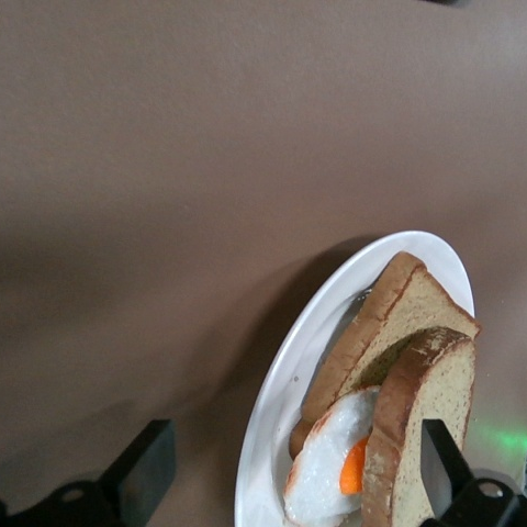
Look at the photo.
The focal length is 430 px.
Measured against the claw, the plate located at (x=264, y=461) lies left.
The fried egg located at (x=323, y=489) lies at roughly 8.7 inches from the camera.
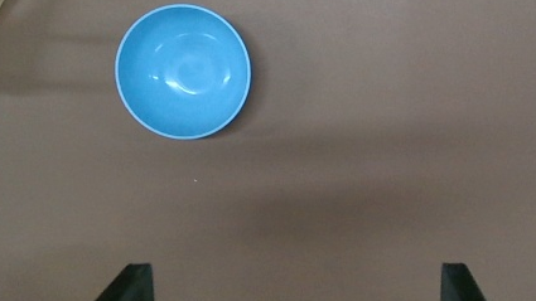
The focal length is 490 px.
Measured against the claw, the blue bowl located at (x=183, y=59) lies left.
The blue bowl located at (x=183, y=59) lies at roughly 20.4 inches from the camera.
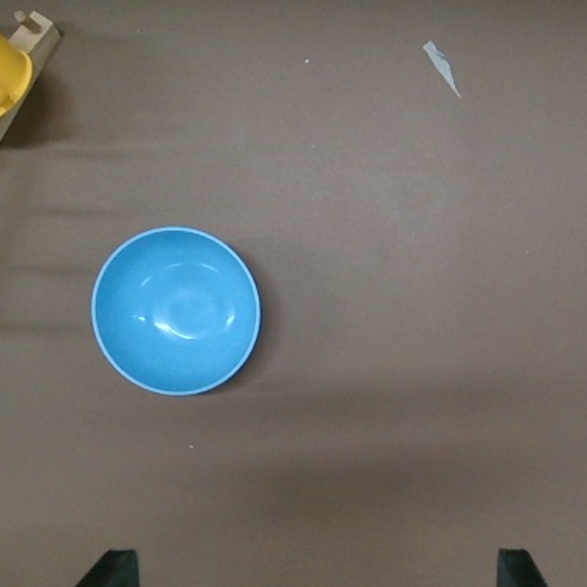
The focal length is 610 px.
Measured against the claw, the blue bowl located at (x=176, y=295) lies left.
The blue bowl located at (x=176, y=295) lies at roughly 20.4 inches from the camera.
